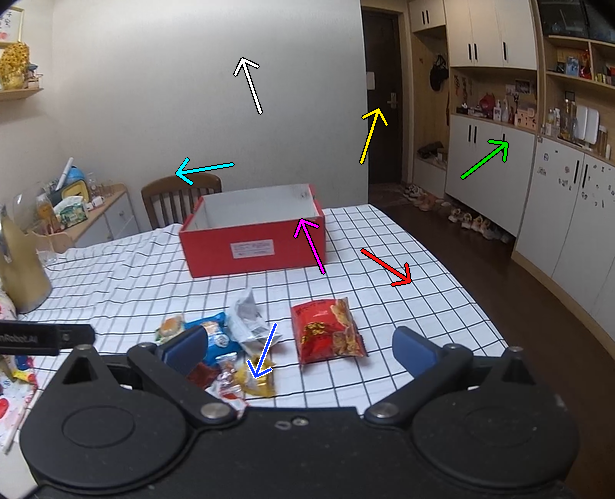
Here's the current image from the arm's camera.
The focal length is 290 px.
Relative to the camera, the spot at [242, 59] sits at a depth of 1.063 m.
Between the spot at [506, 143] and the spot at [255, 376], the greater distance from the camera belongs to the spot at [506, 143].
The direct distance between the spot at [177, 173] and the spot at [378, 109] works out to 2.415 m.
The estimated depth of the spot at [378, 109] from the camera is 2.752 m.
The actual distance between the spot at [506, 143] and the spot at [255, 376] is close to 2.252 m.
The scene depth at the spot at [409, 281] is 0.508 m.
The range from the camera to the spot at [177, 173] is 1.284 m.
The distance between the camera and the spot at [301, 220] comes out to 0.513 m.
